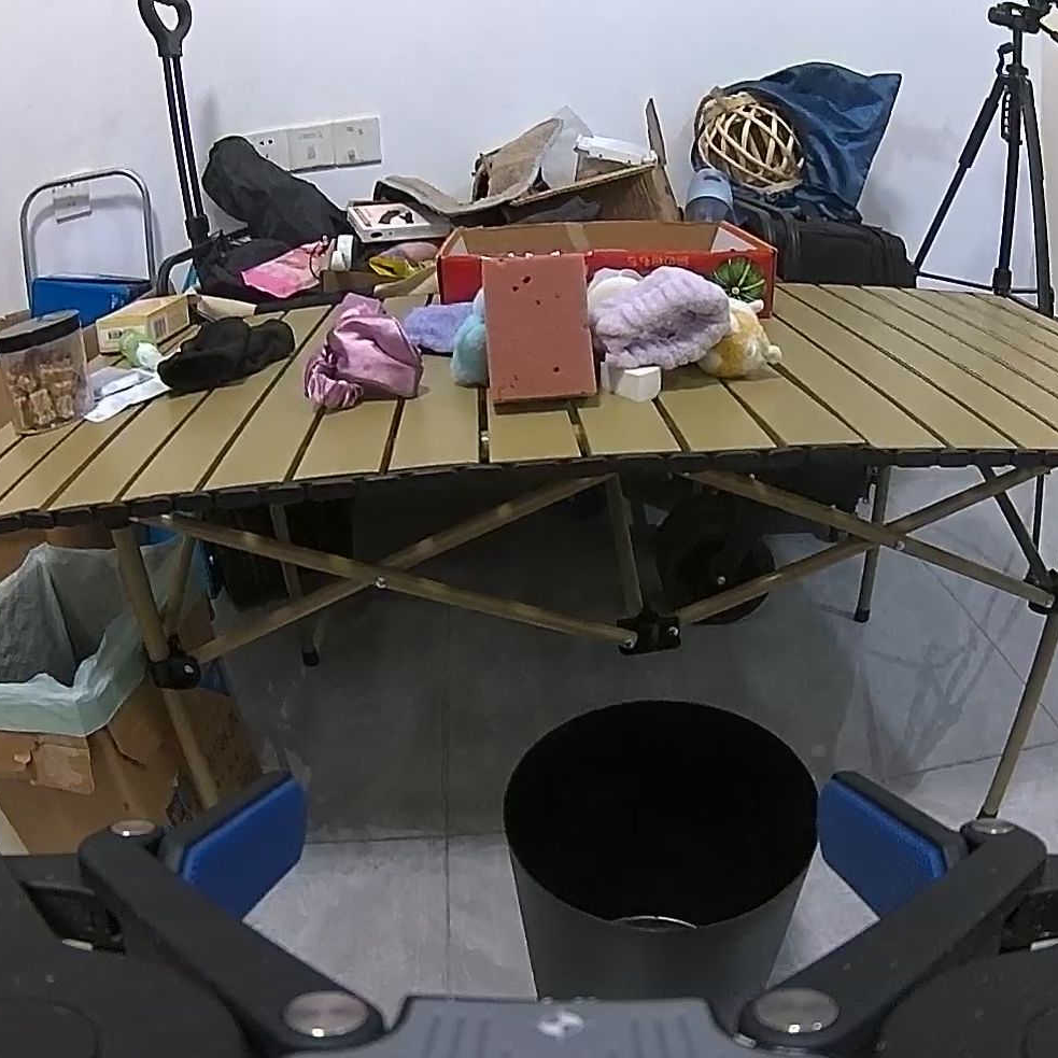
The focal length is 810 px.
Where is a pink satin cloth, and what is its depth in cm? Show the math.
Location: (364, 358)
Edges: (349, 407), (391, 316)
Apparent span = √((391 - 349)² + (407 - 316)²) = 100 px
Real span ≈ 7.4 cm
Depth = focal length · real span / apparent span = 810 · 7.4 / 100 = 59.9 cm
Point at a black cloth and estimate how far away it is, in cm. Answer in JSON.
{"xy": [226, 349], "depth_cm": 64.1}
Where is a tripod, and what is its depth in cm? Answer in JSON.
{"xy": [1010, 96], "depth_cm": 109.0}
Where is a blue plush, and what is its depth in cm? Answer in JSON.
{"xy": [471, 339], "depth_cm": 56.4}
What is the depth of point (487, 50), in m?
1.25
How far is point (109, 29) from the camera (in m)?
1.09
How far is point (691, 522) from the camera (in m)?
1.15
